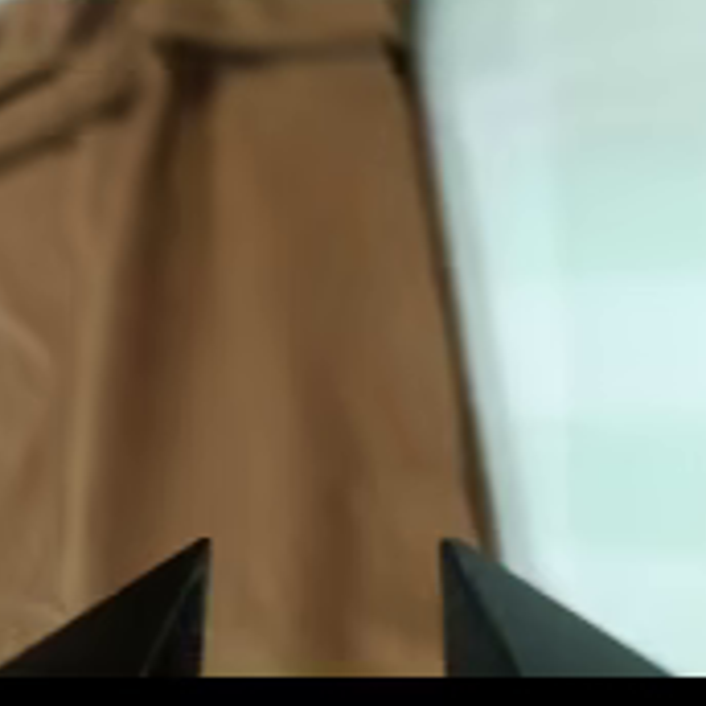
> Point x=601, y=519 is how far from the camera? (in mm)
260
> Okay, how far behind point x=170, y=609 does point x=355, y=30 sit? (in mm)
112
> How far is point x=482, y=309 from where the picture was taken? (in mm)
266
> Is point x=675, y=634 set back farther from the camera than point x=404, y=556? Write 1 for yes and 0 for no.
0
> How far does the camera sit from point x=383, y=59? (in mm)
265
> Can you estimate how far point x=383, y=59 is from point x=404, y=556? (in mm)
149
